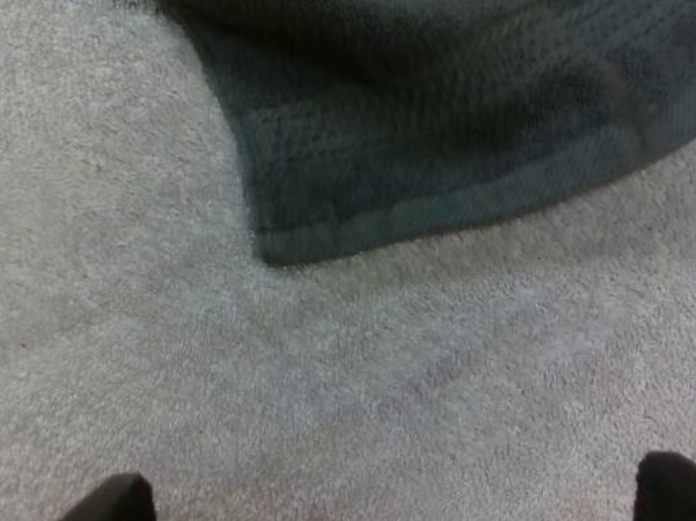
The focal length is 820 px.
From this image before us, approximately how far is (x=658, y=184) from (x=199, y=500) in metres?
0.208

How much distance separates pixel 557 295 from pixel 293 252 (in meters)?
0.100

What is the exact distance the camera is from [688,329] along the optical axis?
30.6 centimetres

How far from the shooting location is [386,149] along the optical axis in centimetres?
31.5

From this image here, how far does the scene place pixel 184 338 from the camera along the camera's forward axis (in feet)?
0.971

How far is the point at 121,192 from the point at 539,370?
0.550ft

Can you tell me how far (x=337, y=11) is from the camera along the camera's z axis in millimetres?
310

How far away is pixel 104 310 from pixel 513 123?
0.547ft

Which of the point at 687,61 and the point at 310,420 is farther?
the point at 687,61

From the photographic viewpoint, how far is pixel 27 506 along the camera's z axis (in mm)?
278

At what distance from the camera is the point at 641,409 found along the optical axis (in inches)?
11.68

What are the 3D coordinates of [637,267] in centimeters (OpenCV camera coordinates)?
(10.9, 0.3, 31.1)

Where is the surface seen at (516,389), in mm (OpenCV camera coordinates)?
(61, 47, 296)

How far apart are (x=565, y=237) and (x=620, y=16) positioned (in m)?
0.095

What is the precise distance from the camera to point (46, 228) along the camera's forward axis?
30.5 cm

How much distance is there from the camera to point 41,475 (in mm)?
281

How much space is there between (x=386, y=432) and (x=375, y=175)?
0.096 m

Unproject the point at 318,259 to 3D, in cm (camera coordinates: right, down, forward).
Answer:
(-1.1, -0.1, 30.5)

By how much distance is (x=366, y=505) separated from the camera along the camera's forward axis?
28.2 centimetres

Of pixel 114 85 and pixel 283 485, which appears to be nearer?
pixel 283 485

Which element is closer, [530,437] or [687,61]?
[530,437]
